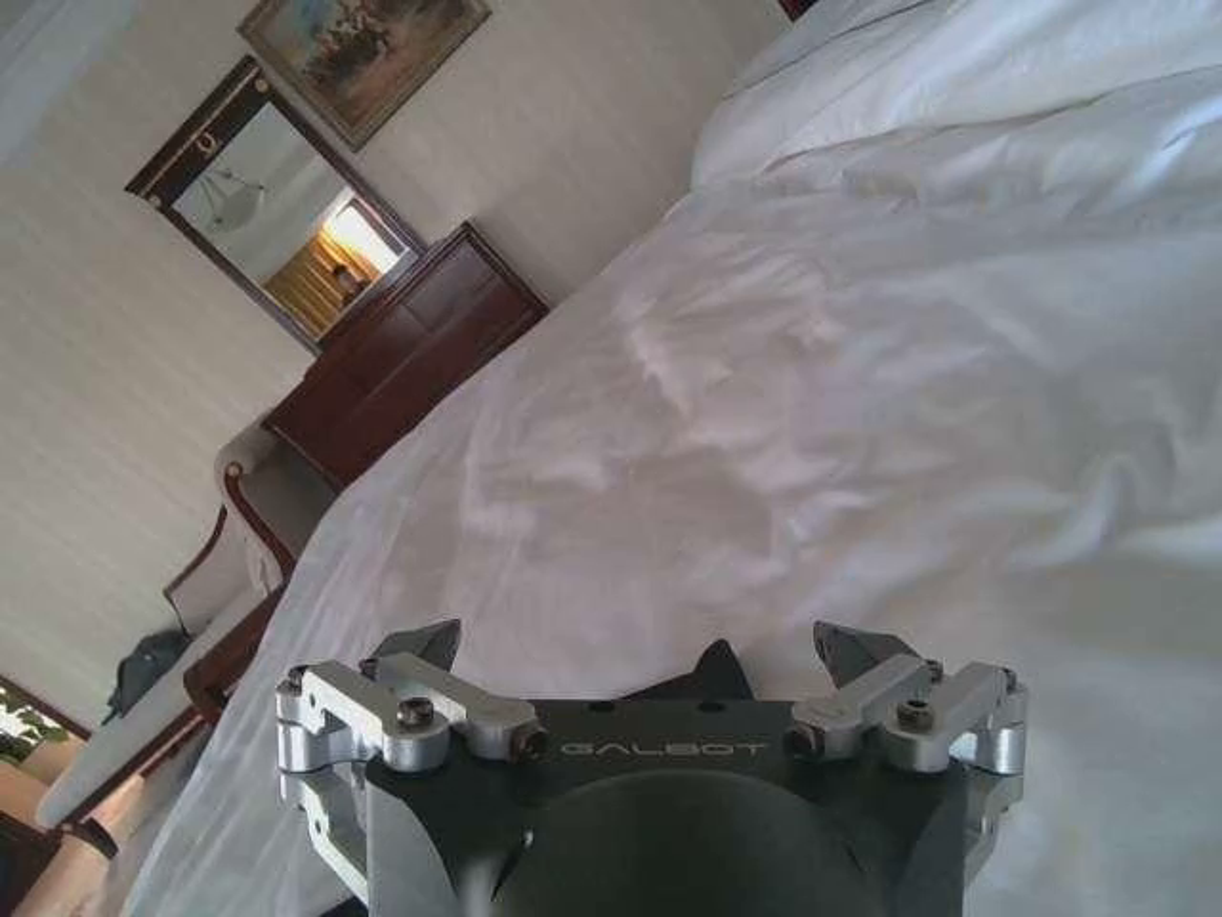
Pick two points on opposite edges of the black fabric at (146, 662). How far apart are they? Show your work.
True size ≈ 47.0 cm
Endpoints: (107, 702), (178, 631)
Size in the image = √((178 - 107)² + (702 - 631)²) = 100 px
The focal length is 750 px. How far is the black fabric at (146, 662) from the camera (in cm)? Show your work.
Depth = focal length · true size / size in the image = 750 · 47.0 / 100 = 352.5 cm
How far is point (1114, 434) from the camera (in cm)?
29.5
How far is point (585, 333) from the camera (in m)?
1.070
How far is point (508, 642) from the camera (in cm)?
52.5
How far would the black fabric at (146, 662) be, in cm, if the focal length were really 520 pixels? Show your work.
Depth = focal length · true size / size in the image = 520 · 47.0 / 100 = 244.4 cm
